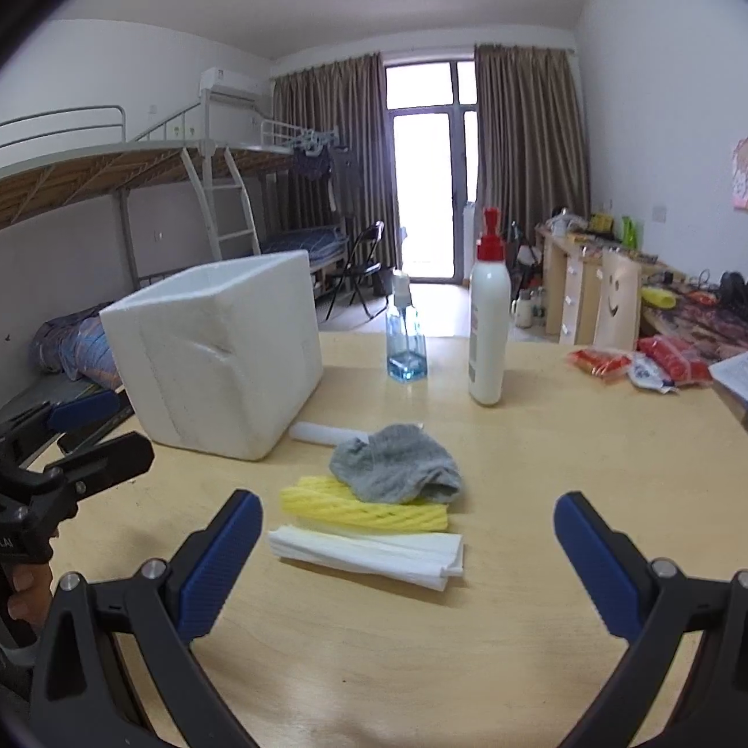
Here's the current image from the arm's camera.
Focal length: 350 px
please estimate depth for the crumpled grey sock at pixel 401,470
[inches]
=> 9.8 inches.
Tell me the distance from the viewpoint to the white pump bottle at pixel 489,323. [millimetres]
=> 319 millimetres.
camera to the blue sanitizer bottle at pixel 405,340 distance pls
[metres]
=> 0.397 metres.
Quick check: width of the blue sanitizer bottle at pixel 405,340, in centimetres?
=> 3.9 centimetres.
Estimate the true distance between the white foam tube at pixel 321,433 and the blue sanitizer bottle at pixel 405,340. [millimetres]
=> 146 millimetres.
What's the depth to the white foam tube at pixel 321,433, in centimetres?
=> 32.1 centimetres.
